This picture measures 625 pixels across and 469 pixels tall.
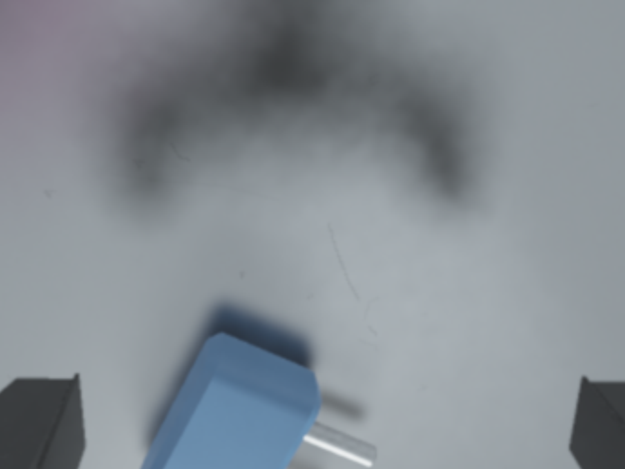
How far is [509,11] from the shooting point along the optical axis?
135 mm

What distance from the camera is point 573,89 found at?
14.1 centimetres

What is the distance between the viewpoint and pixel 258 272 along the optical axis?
0.491 ft

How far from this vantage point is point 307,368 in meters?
0.158

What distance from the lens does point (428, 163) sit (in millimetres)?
144

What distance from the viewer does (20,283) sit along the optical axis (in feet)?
0.484

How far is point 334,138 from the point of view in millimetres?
141

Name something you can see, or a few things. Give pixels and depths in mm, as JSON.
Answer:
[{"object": "plug", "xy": [238, 442], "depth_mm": 147}]

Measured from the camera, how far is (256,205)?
14.5 centimetres
